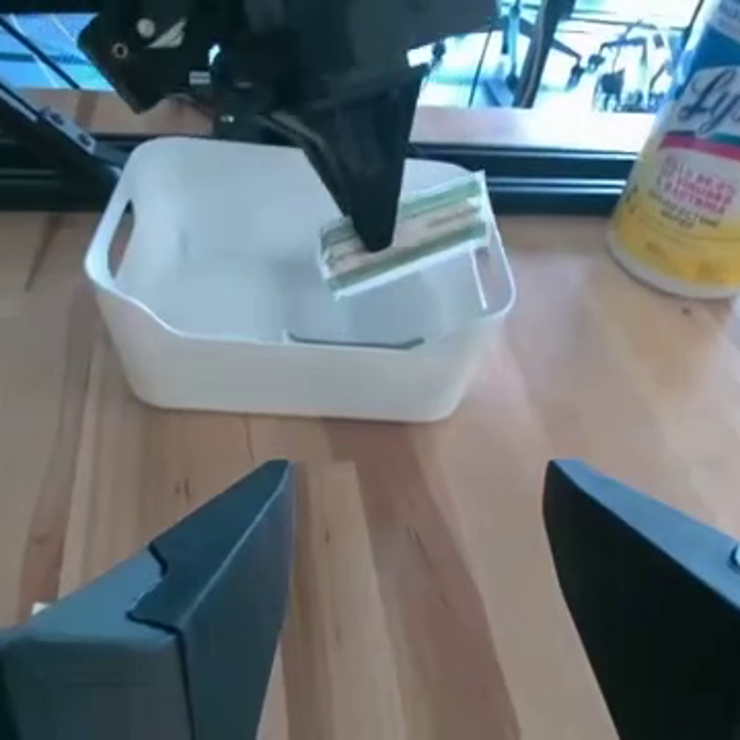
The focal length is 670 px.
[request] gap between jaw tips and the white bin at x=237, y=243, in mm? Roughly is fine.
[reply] Roughly 354 millimeters.
